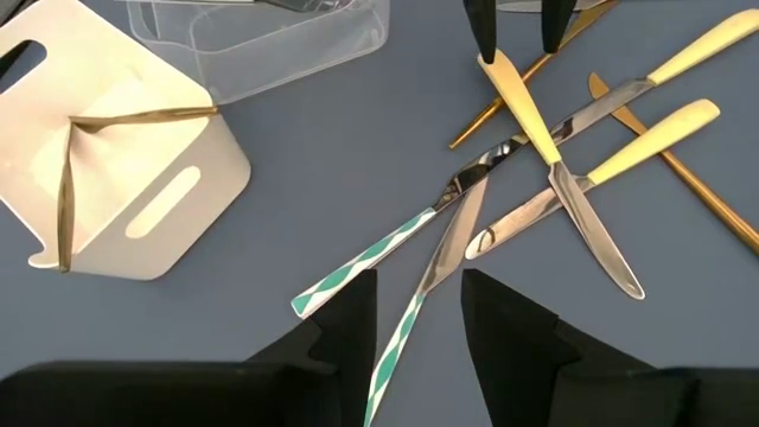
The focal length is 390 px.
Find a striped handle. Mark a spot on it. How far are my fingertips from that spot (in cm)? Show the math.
Where the fingertips would meet: at (418, 284), depth: about 11.0 cm
Striped handle: at (394, 237), depth: about 27.4 cm
Ahead = object depth - fingertip depth = 27.4 - 11.0 = 16.4 cm
Right of the fingertips: about -0.2 cm
Down from the fingertips: about -0.5 cm
Straight-line distance = sqrt(ahead^2 + right^2 + down^2) = sqrt(16.4^2 + (-0.2)^2 + (-0.5)^2) = 16.4 cm
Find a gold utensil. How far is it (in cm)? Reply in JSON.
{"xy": [623, 114], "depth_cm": 29.9}
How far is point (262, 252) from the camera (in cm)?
28.4
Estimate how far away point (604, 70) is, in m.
0.316
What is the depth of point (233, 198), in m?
0.296
